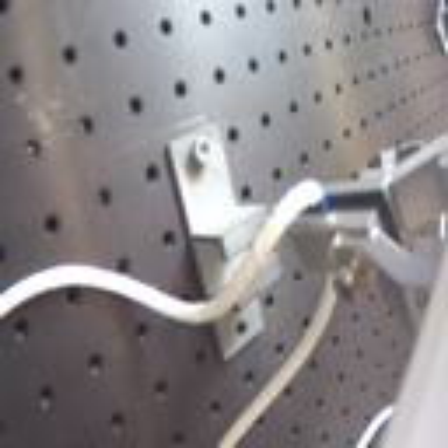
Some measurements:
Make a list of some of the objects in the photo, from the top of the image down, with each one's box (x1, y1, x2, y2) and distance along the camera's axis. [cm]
1. silver metal bracket: [168, 126, 280, 360]; 15.8 cm
2. metal screw: [192, 136, 214, 168]; 17.5 cm

